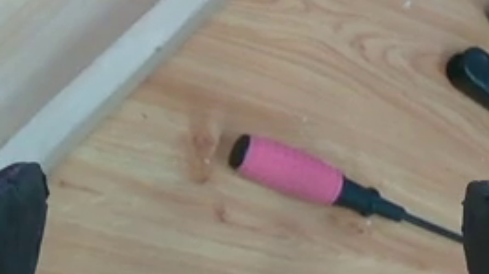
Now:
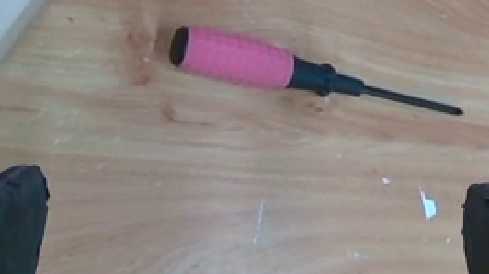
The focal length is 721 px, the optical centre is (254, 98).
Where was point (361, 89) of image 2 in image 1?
[402, 215]
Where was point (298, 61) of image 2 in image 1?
[346, 181]
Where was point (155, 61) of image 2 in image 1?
[214, 163]
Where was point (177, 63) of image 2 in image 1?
[235, 166]
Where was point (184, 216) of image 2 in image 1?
out of view
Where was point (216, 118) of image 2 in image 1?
[264, 225]
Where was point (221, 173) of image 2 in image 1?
out of view
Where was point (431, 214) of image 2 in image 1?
out of view
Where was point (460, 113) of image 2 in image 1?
out of view
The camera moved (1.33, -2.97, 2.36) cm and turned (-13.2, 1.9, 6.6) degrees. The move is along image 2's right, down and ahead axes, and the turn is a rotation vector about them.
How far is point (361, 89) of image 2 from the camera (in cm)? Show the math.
Match in image 1: (402, 215)
Lens distortion: small
With the camera's turn undone = (402, 215) rotated by (13.2, -1.9, -6.6) degrees = (379, 32)
Parallax in y = 32 - 89 = -57 px
Pixels from centre = 32 - 98 = -66 px
Depth = (focal length * move down - pixels from centre * move ahead) / parallax = (721 * (-2.97) - (-66) * 2.36) / (-57) = (-2141.37 - (-155.76)) / (-57) = -1985.61 / (-57) = 34.8 cm
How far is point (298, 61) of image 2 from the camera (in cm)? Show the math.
Match in image 1: (346, 181)
Lens distortion: small
With the camera's turn undone = (346, 181) rotated by (13.2, -1.9, -6.6) degrees = (321, 5)
Parallax in y = 5 - 61 = -56 px
Pixels from centre = 5 - 98 = -93 px
Depth = (focal length * move down - pixels from centre * move ahead) / parallax = (721 * (-2.97) - (-93) * 2.36) / (-56) = (-2141.37 - (-219.48)) / (-56) = -1921.89 / (-56) = 34.3 cm
